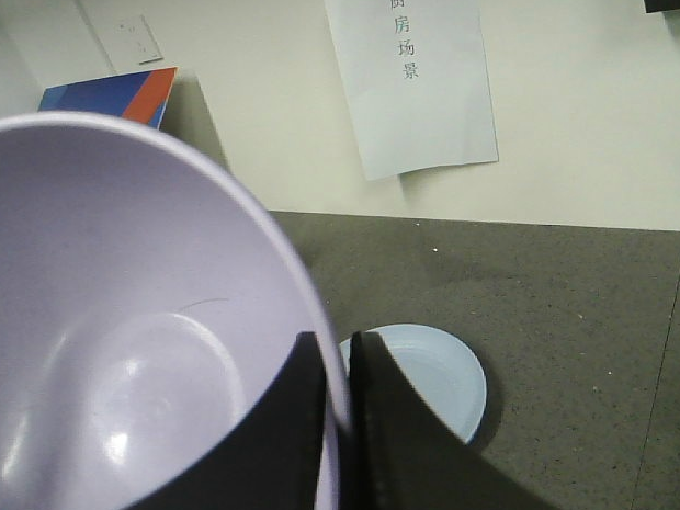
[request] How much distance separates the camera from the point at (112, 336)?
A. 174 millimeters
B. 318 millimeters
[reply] A.
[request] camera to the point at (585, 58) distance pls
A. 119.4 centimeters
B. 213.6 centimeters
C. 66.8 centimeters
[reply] C.
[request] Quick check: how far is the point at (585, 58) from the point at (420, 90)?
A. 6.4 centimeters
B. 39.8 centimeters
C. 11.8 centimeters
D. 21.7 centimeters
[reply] D.
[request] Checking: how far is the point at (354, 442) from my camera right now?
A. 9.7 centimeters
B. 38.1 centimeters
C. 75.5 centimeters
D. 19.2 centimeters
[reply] A.
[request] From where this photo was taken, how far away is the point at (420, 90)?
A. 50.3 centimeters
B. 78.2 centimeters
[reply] B.
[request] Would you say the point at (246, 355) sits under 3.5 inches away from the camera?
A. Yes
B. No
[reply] B.
